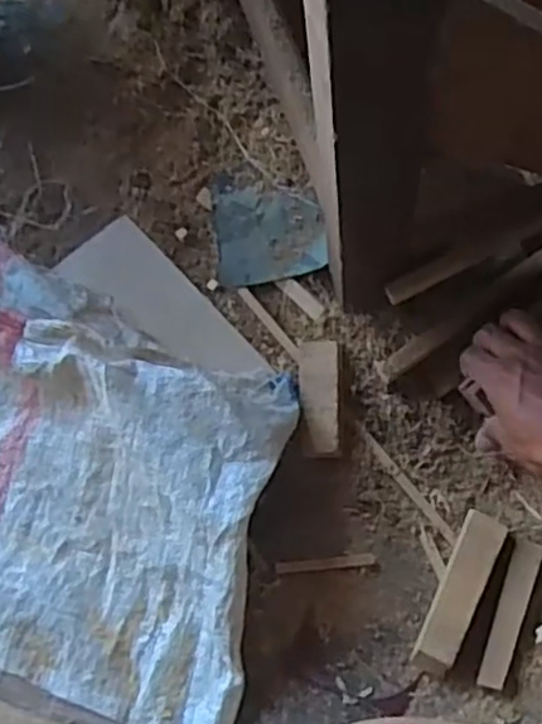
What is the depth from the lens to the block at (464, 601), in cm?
60.5
